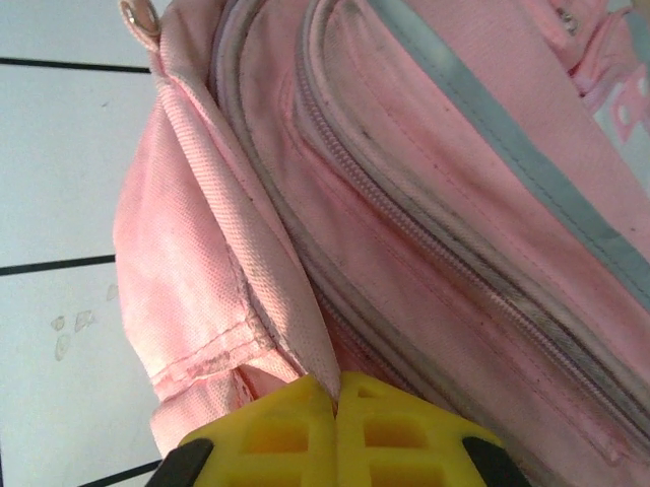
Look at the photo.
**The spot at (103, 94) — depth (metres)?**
I'd estimate 0.202m.

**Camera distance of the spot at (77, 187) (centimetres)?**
I'd estimate 19.1cm.

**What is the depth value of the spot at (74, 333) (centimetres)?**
Roughly 18.1cm from the viewpoint.

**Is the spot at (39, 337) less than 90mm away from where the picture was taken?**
nope

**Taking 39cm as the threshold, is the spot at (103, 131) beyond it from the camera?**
nope

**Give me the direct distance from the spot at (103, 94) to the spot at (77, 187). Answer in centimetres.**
Around 5.0cm.

